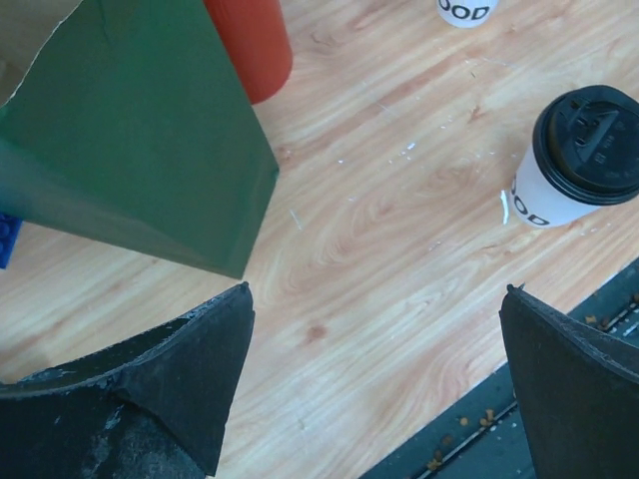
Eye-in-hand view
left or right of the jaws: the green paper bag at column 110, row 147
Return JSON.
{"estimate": "left"}
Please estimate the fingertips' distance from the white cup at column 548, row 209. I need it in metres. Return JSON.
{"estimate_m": 0.249}
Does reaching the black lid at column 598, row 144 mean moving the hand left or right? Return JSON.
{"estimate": "right"}
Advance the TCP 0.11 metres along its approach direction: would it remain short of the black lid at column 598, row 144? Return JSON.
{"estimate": true}
